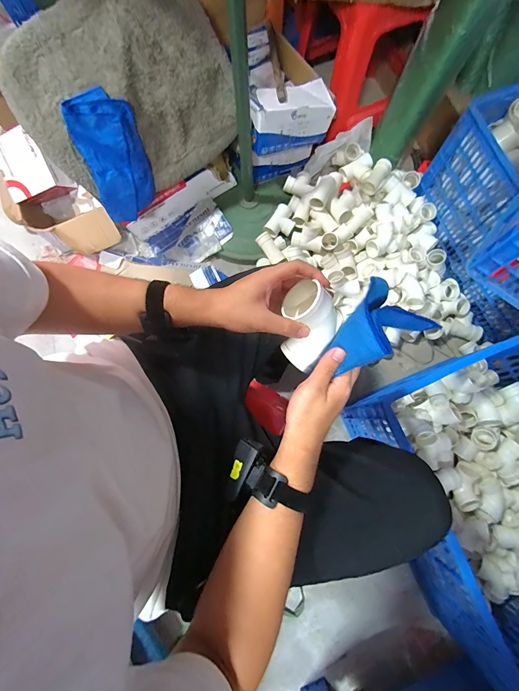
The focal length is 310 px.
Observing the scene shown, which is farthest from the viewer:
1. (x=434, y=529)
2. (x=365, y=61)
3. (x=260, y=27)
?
(x=260, y=27)

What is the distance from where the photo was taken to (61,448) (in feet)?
0.819

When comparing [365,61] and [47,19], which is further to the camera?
[365,61]

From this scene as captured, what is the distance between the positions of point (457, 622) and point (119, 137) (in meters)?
1.486

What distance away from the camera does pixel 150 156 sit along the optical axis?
88.4cm

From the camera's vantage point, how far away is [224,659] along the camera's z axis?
0.279 meters

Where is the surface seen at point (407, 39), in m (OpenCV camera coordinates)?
(0.540, -1.115, 1.140)

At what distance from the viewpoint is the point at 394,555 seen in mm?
384

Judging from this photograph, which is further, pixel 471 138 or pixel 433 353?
pixel 433 353

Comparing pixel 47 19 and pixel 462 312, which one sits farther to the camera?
pixel 462 312

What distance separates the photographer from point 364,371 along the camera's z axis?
42.83 inches

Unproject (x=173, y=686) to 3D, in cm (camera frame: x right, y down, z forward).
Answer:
(-6.8, 26.8, 24.5)

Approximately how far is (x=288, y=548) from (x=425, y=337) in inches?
36.36

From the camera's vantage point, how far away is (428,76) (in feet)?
2.827

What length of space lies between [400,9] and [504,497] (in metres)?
1.277

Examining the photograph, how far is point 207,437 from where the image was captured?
41.9 centimetres

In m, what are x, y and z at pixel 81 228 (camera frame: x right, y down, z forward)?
(-0.608, -0.401, 1.067)

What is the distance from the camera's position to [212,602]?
31.8cm

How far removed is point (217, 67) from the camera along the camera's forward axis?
0.855 meters

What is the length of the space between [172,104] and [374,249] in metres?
0.710

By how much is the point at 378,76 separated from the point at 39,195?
1358mm

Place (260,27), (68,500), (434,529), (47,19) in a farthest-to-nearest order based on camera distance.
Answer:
(260,27) → (47,19) → (434,529) → (68,500)

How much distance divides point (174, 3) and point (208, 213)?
51.6 centimetres
